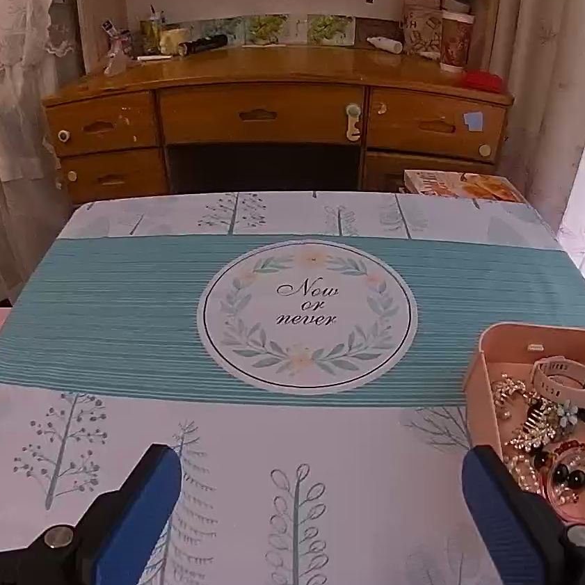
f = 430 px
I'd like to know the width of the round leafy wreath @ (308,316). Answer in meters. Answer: 0.199
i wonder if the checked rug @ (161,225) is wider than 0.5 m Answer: not in the image
